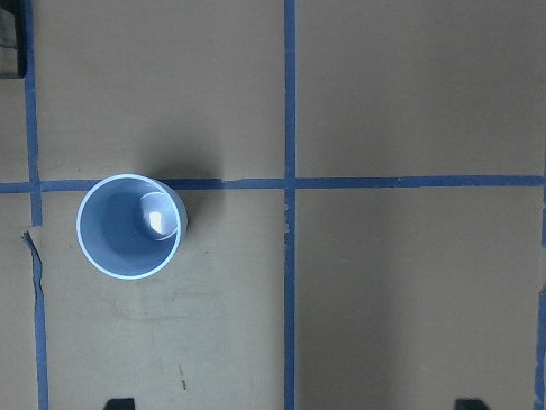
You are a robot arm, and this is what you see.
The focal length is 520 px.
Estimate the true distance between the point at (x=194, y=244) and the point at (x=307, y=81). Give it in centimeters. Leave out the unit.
18.5

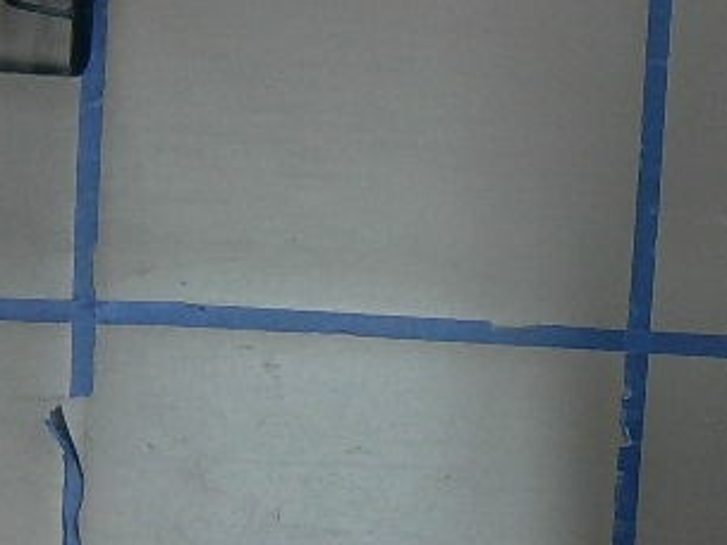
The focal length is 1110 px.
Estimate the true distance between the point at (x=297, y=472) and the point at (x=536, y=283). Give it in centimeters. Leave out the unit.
13.4

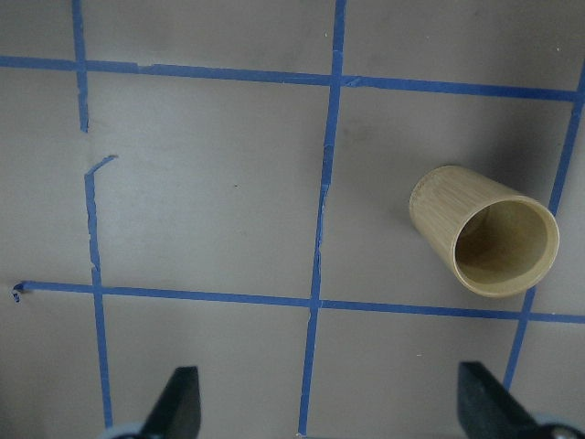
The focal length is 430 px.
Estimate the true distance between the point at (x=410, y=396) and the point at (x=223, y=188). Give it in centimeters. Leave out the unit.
33.5

